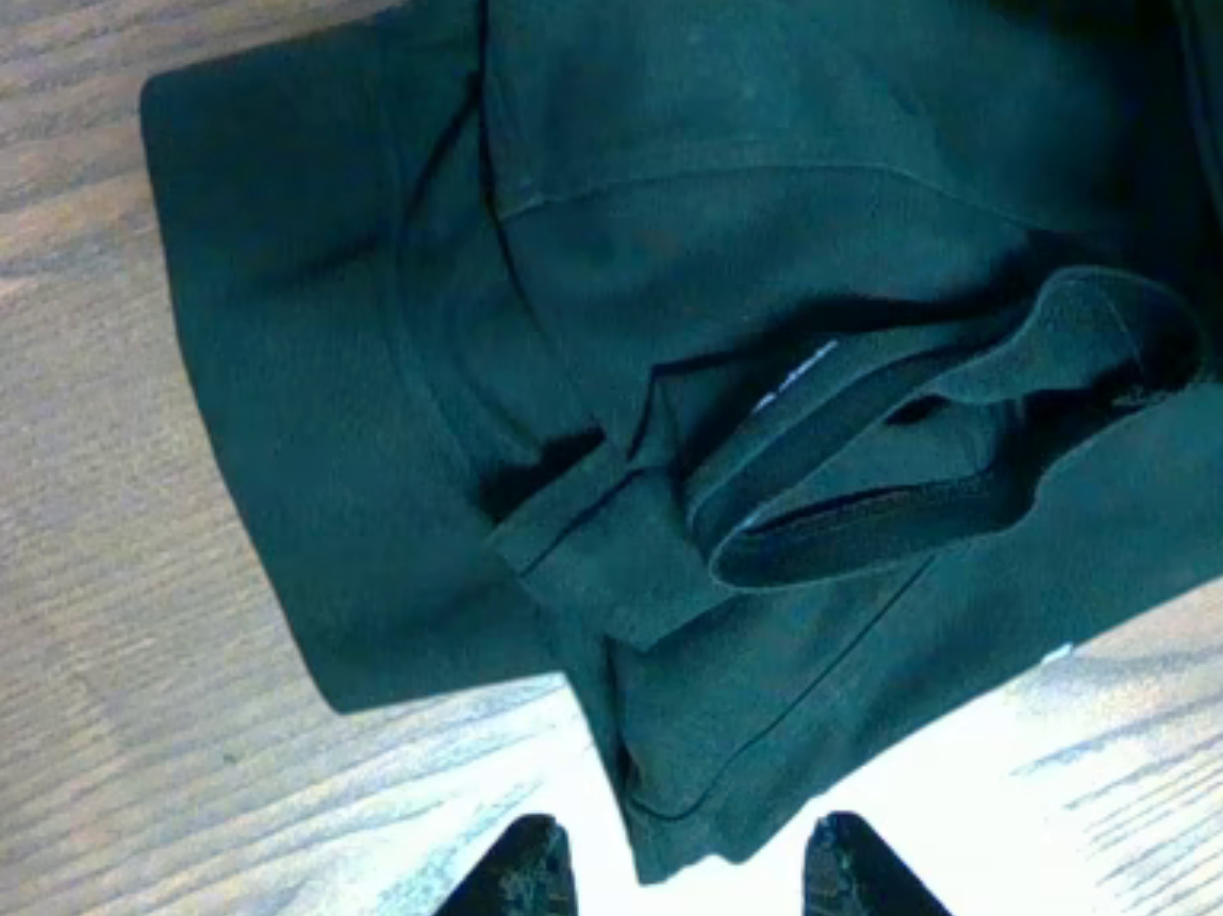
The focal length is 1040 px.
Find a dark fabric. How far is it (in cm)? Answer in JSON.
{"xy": [624, 212], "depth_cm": 27.4}
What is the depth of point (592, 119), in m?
0.269
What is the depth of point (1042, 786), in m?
0.308
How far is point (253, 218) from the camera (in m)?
0.281
